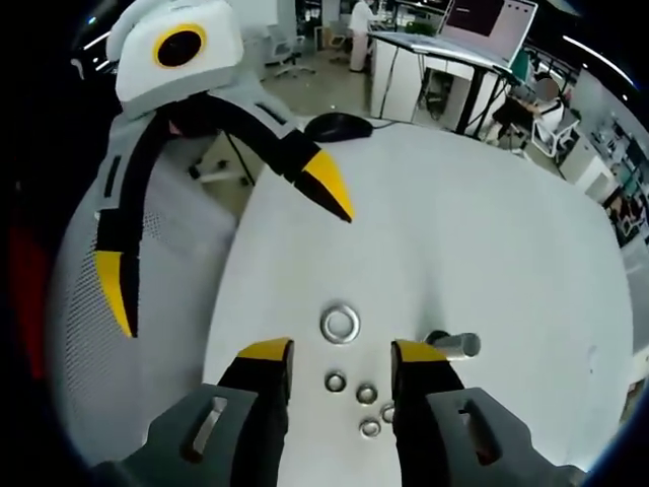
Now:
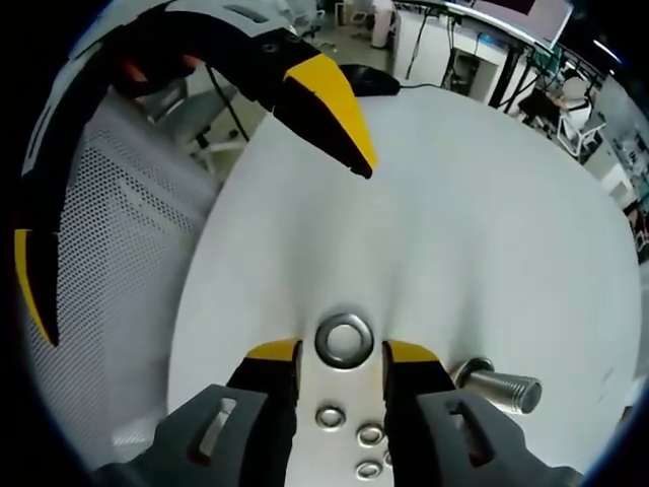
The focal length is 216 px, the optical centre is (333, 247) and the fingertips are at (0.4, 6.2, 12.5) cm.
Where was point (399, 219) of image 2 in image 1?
[375, 239]
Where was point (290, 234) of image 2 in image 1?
[295, 255]
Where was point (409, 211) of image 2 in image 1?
[383, 232]
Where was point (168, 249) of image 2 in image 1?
[199, 270]
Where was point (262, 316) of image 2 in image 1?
[278, 312]
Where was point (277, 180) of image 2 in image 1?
[282, 216]
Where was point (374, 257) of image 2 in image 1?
[357, 266]
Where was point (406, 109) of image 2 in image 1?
[379, 148]
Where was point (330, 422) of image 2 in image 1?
[335, 387]
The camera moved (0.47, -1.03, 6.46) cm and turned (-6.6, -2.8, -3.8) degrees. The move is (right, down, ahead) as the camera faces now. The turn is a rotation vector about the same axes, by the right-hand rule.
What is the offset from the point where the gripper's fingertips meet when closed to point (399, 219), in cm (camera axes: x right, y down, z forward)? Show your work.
In image 1: (375, 239)
Lens distortion: too large to triangulate
Estimated depth ~ 15.4 cm
Right of the camera ~ 4.9 cm
Down from the camera ~ -2.1 cm
Offset = (right, down, depth) - fingertips = (4.9, -2.1, 15.4) - (0.4, 6.2, 12.5) = (4.5, -8.3, 2.9) cm
If I closed now, would that point be between the fingertips? no
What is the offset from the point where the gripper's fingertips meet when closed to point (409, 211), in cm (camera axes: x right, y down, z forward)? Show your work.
In image 1: (383, 232)
Lens distortion: too large to triangulate
Estimated depth ~ 15.7 cm
Right of the camera ~ 5.8 cm
Down from the camera ~ -2.8 cm
Offset = (right, down, depth) - fingertips = (5.8, -2.8, 15.7) - (0.4, 6.2, 12.5) = (5.4, -9.0, 3.2) cm
If I closed now, would that point be between the fingertips? no
